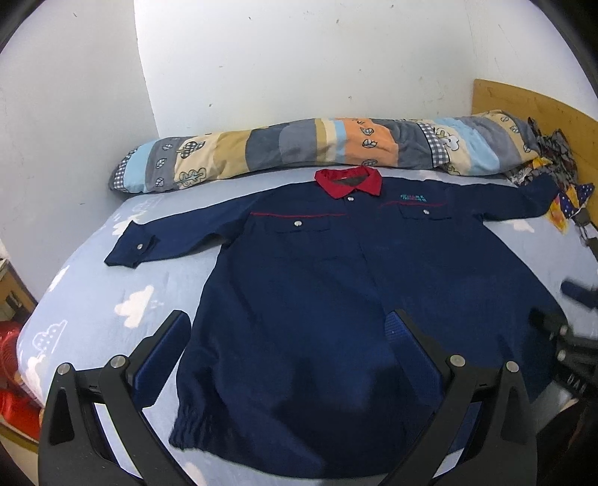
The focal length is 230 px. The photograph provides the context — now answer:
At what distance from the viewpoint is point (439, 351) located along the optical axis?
6.5cm

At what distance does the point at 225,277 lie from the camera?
1.071 ft

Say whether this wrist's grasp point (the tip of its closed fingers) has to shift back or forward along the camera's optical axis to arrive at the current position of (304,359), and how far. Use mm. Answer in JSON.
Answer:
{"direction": "forward", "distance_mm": 91}

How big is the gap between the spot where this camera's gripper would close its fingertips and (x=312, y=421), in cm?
13.2

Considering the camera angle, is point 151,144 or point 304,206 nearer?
point 304,206

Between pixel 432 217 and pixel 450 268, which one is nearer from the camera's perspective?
pixel 450 268

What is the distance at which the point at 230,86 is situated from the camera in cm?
94.6

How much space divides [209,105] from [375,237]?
1121mm

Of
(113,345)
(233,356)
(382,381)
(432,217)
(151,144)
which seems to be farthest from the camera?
(151,144)

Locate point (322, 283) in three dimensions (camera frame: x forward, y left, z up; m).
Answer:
(0.306, -0.047, -0.052)

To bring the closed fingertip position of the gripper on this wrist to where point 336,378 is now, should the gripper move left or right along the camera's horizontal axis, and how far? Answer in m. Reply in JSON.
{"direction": "right", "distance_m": 0.049}

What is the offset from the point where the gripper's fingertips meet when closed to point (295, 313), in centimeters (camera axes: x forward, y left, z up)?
(14.3, -1.0, -4.8)

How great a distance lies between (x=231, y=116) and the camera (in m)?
1.04

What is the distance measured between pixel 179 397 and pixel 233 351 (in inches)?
3.28

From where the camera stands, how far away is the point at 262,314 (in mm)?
276

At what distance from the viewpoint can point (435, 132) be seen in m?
0.57

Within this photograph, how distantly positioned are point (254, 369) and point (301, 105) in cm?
116.1

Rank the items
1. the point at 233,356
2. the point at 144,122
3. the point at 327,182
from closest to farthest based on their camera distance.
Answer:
the point at 233,356 → the point at 327,182 → the point at 144,122

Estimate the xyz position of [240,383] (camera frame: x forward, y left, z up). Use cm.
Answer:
(20.2, 4.9, -14.0)

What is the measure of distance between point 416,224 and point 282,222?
10.10 inches

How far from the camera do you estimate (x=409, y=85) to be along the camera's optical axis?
0.88 meters

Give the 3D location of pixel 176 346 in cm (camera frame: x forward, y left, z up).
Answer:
(8.9, 5.0, -4.6)

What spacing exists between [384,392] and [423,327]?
94 mm

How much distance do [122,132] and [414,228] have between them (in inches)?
47.06

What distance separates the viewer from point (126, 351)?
0.842 ft

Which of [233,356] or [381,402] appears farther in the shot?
[233,356]

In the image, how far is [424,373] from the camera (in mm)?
64
